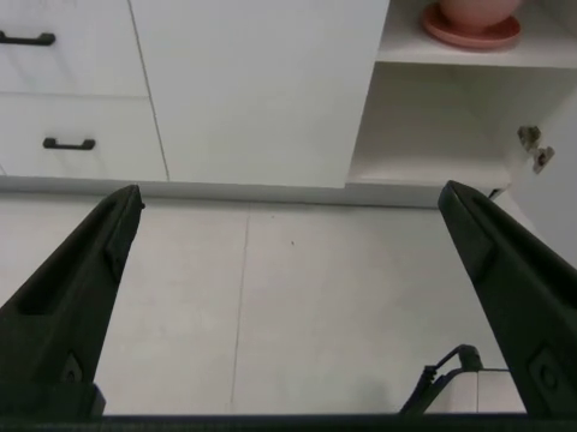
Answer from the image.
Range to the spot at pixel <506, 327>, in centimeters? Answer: 9.8 centimeters.
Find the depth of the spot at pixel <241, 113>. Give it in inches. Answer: 27.1 inches.
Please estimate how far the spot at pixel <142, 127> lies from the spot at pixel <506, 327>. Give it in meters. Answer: 0.719 meters.
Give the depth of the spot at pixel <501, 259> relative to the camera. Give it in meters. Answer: 0.101 meters.
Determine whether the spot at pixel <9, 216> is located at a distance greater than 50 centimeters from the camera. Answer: Yes.
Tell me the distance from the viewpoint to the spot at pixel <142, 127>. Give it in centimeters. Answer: 71.3 centimeters.
